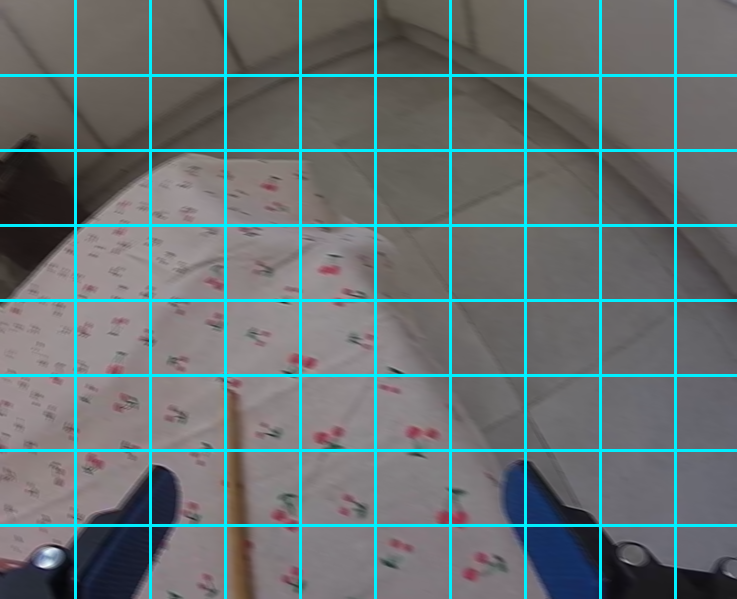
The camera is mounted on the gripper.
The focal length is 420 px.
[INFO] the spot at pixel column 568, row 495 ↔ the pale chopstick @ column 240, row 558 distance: 34.7 cm
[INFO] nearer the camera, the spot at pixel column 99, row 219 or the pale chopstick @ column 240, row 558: The pale chopstick @ column 240, row 558
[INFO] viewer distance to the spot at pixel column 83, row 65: 68.7 cm
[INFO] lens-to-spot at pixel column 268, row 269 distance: 25.5 cm
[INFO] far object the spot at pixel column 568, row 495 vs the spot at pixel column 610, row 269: The spot at pixel column 610, row 269
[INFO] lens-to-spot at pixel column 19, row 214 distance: 62.2 cm
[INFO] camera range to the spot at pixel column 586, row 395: 41.4 cm
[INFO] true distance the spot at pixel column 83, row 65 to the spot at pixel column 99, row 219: 70.7 cm
